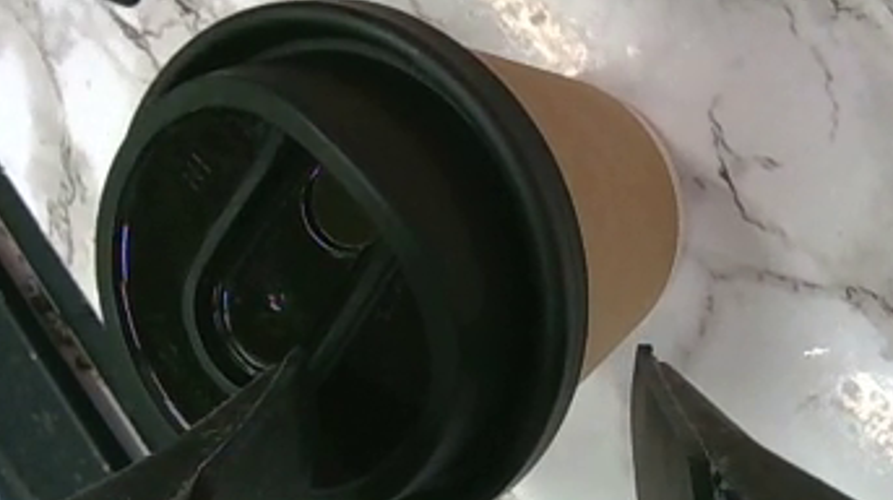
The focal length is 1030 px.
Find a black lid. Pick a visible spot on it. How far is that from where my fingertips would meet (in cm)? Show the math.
Where the fingertips would meet: pixel (470, 388), depth ≈ 14.9 cm
Black lid: pixel (272, 196), depth ≈ 15.3 cm
Ahead = object depth - fingertip depth = 15.3 - 14.9 = 0.4 cm
Right of the fingertips ≈ -3.0 cm
Down from the fingertips ≈ -2.8 cm
Distance = sqrt(ahead^2 + right^2 + down^2) = sqrt(0.4^2 + (-3.0)^2 + (-2.8)^2) = 4.1 cm
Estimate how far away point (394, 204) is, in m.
0.132
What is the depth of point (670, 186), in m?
0.229
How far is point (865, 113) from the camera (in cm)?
21.4
